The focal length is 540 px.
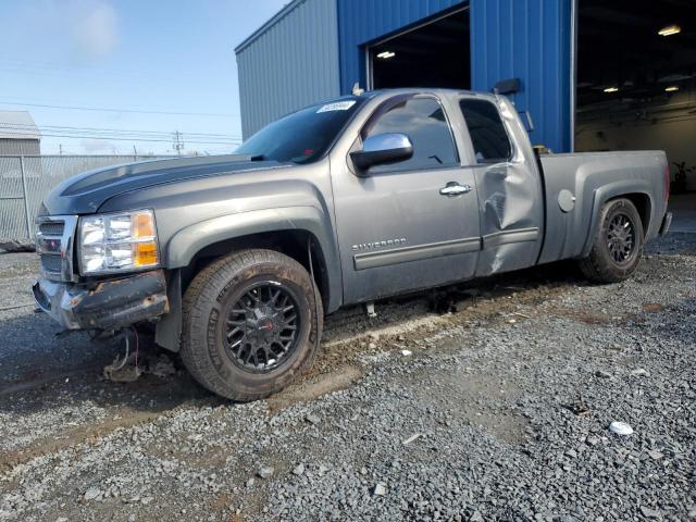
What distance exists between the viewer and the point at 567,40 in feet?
26.2

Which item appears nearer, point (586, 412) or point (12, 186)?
point (586, 412)

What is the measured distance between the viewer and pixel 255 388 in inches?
123

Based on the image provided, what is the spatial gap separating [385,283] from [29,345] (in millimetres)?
3070

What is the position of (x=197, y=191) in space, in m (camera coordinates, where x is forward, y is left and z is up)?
(2.98, 0.83, 0.38)

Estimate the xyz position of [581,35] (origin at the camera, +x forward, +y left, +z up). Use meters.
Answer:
(15.71, -6.74, 6.52)

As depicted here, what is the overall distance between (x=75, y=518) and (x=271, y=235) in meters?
1.79

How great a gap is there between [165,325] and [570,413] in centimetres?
221

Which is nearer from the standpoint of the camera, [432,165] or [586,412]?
[586,412]

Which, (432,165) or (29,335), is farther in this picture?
(29,335)

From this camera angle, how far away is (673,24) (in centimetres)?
1538

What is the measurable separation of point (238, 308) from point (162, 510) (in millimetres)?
1196

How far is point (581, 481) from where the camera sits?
2.23 metres

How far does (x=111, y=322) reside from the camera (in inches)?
111

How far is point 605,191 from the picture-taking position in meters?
5.16

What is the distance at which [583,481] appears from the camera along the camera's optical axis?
87.6 inches

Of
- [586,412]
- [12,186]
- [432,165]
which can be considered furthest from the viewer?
[12,186]

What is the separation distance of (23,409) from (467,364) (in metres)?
2.76

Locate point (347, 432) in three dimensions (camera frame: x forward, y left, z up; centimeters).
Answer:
(275, 0, -87)

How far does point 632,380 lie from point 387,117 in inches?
91.3

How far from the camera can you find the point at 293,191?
128 inches

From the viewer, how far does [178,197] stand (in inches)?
115

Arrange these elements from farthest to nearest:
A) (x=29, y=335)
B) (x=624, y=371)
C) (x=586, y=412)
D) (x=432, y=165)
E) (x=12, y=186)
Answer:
(x=12, y=186) → (x=29, y=335) → (x=432, y=165) → (x=624, y=371) → (x=586, y=412)
